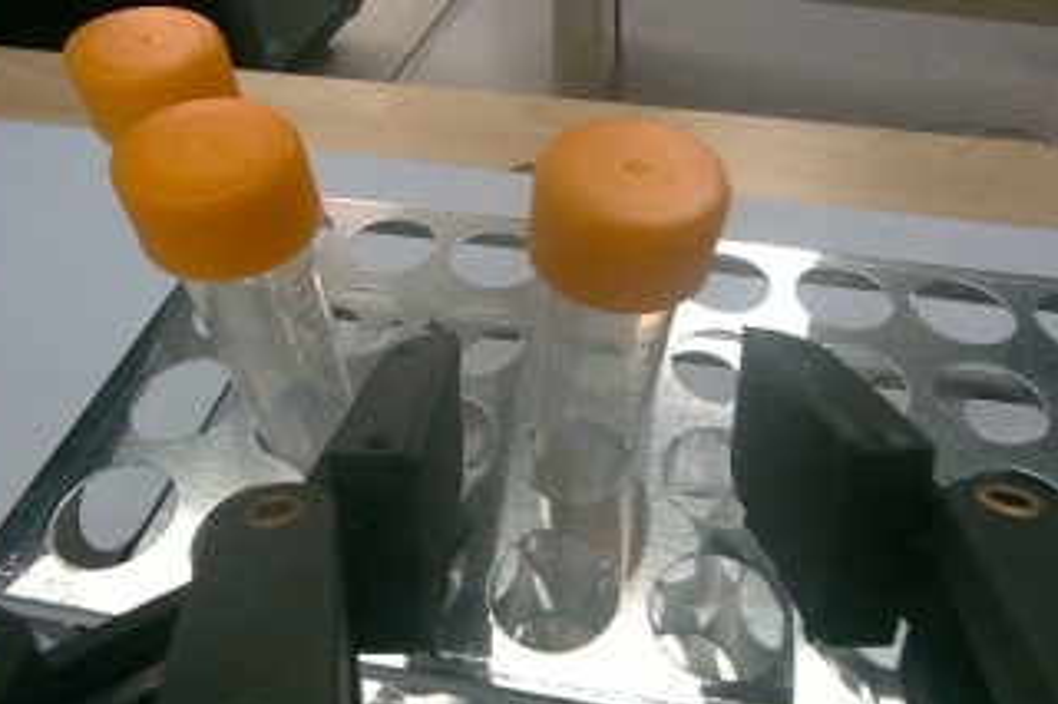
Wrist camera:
1. Starting your eye at the orange cap seen at (209, 166) in the image and moving it to the orange-capped tube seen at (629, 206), does your gaze move right or left?
Right.
2. Turn the picture a quarter turn clockwise: would the orange-capped tube be above or below the orange cap seen at (209, 166)?
Below.
